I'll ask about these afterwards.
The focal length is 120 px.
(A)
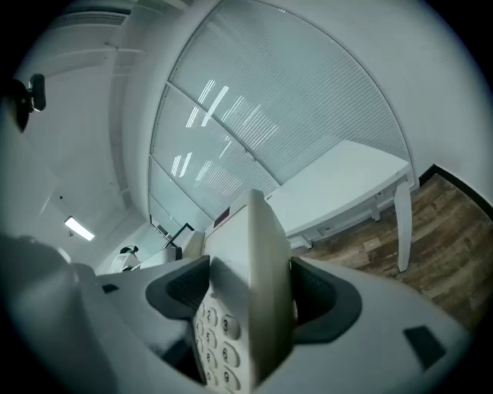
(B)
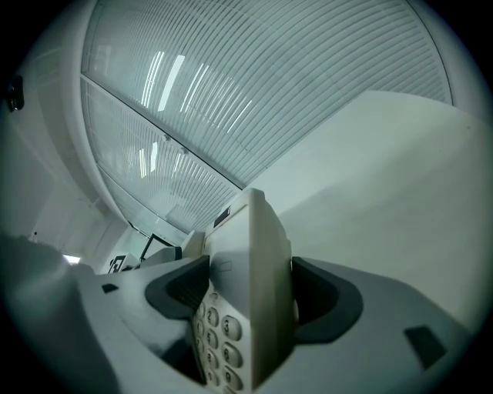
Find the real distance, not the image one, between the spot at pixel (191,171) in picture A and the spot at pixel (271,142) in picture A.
Straight line: 99.2 centimeters.

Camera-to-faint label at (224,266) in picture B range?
It's 8.9 centimeters away.

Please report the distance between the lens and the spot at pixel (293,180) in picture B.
About 25.7 centimeters.

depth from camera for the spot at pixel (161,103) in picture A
I'd say 94.5 centimeters.

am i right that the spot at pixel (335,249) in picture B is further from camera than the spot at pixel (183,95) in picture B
Nope.

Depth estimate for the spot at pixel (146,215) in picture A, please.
Estimated at 331.5 centimeters.

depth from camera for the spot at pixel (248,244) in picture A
Around 7.7 centimeters.

